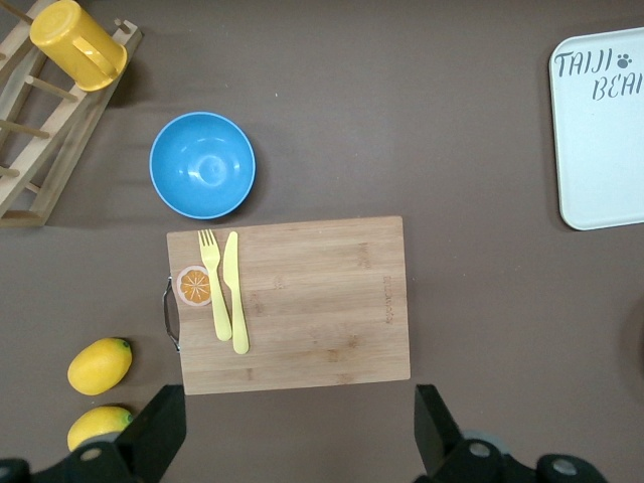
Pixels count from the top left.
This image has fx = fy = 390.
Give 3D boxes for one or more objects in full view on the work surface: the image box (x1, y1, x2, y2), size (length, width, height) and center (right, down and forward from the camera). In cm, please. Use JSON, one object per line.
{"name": "yellow lemon", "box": [67, 338, 132, 395], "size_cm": [7.7, 6.2, 5.6], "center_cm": [-29.9, 16.8, 54.0]}
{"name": "blue bowl", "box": [150, 112, 256, 219], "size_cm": [13.2, 12.7, 4.7], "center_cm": [-15.5, -9.8, 52.6]}

